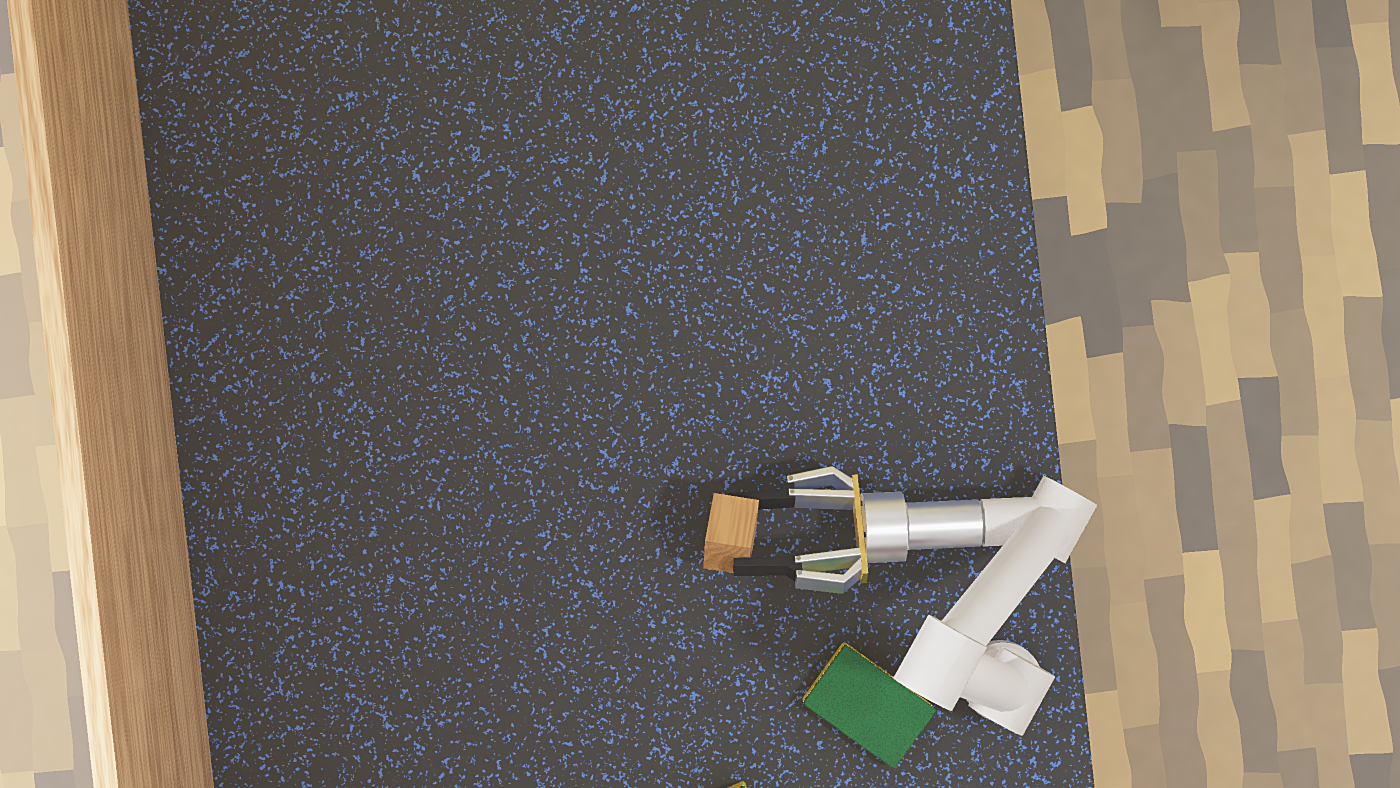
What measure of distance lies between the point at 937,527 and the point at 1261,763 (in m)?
0.896

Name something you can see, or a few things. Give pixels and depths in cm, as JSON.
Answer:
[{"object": "block", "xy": [729, 531], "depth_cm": 296.4}]

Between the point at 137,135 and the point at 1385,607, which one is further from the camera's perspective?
the point at 1385,607

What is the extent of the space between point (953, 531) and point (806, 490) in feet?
0.478

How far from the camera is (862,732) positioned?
3047 mm

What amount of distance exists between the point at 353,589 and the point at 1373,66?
4.636ft

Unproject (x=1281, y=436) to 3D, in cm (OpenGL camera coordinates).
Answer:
(68.5, -5.0, -369.7)

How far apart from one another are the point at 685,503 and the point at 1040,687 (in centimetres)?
39.6

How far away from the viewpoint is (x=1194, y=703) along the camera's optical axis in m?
3.700

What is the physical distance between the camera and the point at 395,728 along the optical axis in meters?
3.078

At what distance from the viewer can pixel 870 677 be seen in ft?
9.996

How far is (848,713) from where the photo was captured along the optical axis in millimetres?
3047

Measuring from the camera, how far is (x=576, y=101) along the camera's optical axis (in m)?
3.072

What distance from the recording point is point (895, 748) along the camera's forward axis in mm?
3048

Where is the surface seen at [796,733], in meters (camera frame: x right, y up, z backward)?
(0.095, -0.333, -3.080)

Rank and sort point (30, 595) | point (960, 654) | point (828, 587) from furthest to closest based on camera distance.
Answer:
point (30, 595), point (828, 587), point (960, 654)

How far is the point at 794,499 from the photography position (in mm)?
3008

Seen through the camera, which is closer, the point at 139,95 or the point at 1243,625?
the point at 139,95
